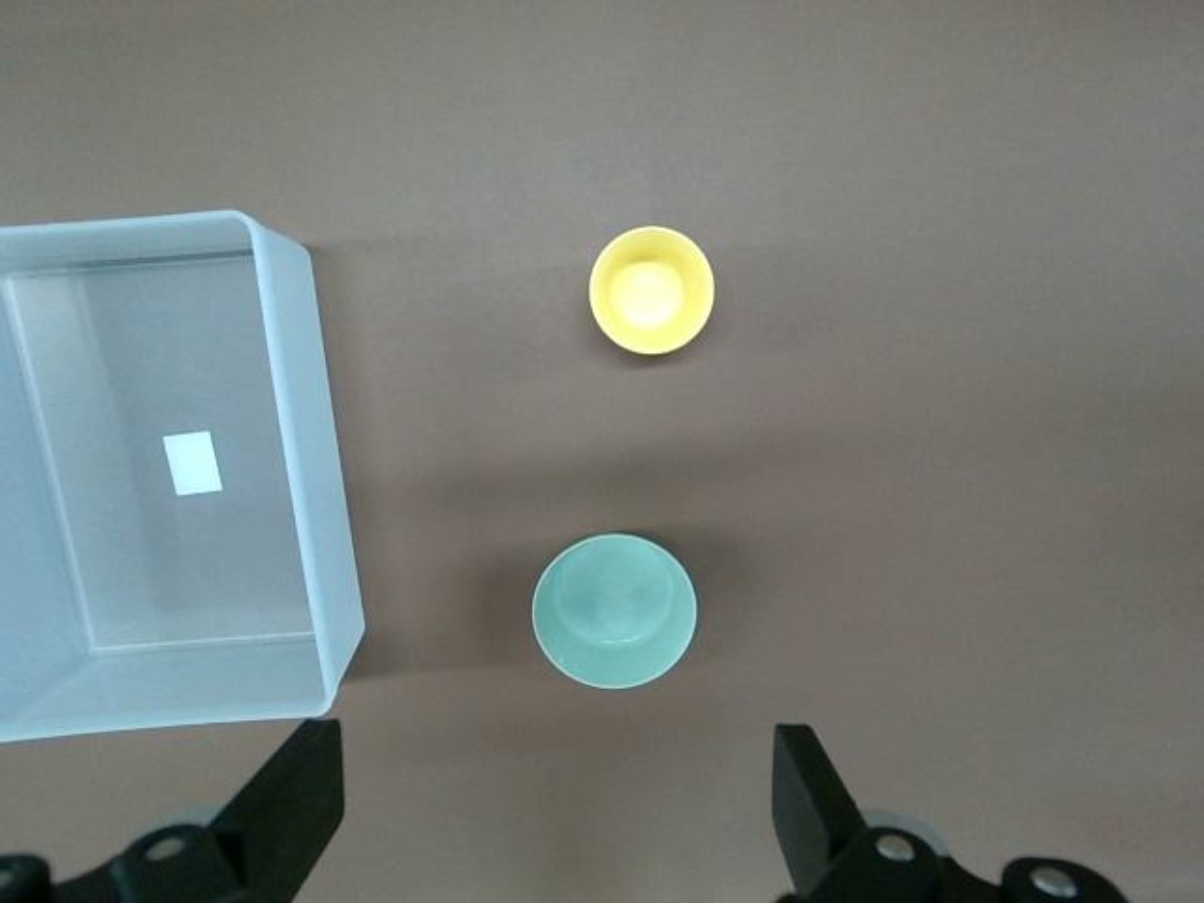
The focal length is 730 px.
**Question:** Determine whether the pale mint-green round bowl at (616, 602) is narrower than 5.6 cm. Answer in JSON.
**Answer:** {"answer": false}

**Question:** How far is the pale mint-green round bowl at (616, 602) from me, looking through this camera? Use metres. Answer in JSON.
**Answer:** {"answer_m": 0.579}

